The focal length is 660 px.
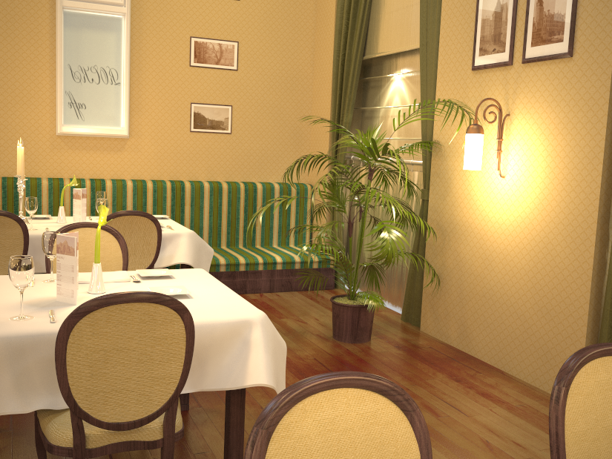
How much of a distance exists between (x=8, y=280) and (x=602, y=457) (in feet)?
8.31

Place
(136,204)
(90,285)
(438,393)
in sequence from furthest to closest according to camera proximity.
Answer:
(136,204) > (438,393) > (90,285)

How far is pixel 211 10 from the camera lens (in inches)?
260

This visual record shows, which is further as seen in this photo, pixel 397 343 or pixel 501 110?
pixel 397 343

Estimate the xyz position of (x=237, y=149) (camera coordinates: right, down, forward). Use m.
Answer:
(-0.72, -0.84, 6.91)

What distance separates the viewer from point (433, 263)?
511 cm

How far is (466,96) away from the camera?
15.5 feet

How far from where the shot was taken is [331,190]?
16.0 ft

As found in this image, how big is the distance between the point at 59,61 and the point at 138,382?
4715 millimetres

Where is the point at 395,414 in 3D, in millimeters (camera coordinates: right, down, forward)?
(194, 400, 1420)

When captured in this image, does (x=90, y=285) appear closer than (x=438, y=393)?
Yes

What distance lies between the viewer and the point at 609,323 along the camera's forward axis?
142 inches

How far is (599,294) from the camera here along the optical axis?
3740mm

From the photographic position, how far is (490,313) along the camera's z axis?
4.49 m

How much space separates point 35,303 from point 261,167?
456 cm

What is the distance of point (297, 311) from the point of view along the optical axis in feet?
18.7

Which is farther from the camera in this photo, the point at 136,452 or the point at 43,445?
the point at 136,452

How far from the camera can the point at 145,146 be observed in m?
6.53

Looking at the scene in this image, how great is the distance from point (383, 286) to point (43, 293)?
3.84 metres

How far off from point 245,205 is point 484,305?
3.05m

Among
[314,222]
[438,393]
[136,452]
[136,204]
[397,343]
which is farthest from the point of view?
[314,222]

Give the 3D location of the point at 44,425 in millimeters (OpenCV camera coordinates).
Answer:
(-895, 671, 2261)

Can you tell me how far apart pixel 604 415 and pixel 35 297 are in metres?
2.16
